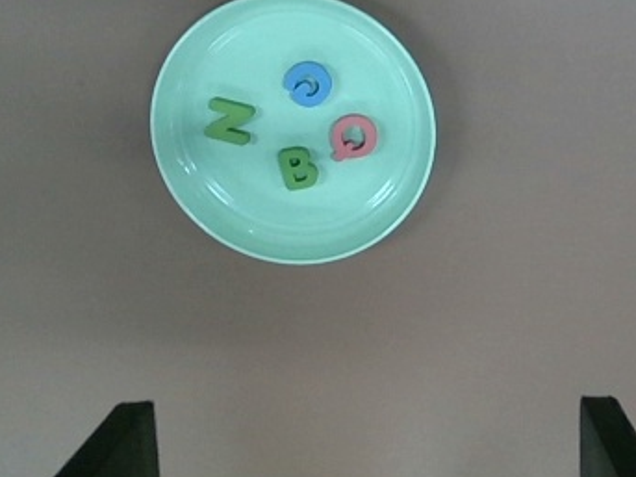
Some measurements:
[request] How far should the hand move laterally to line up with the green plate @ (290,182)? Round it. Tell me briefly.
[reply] Probably 8 cm left.
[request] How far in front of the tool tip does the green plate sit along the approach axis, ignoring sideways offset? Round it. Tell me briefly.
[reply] 37 cm in the pointing direction.
